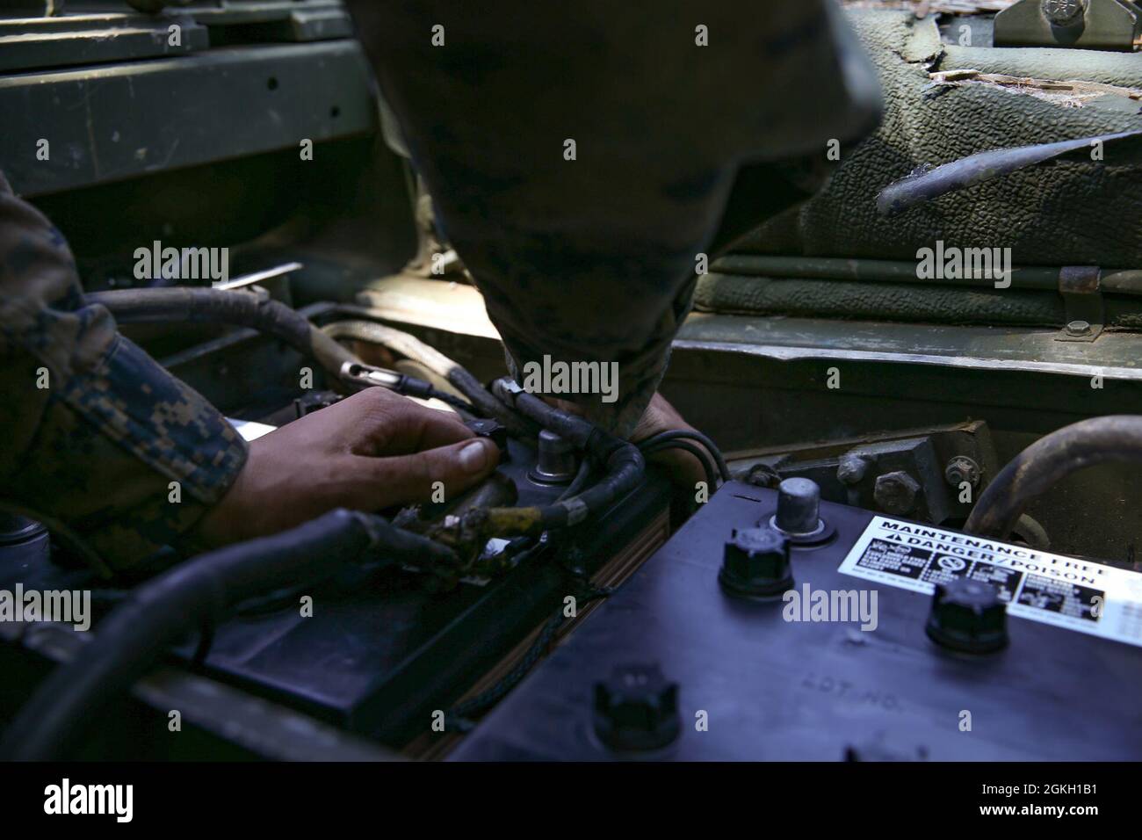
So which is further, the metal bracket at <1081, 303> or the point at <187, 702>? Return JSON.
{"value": "metal bracket at <1081, 303>"}
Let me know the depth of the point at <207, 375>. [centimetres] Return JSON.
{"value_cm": 143.2}
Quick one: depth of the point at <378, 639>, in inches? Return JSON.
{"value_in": 35.7}
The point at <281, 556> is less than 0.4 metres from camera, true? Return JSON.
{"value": false}
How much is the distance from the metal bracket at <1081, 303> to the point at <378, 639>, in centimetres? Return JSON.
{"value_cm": 67.8}
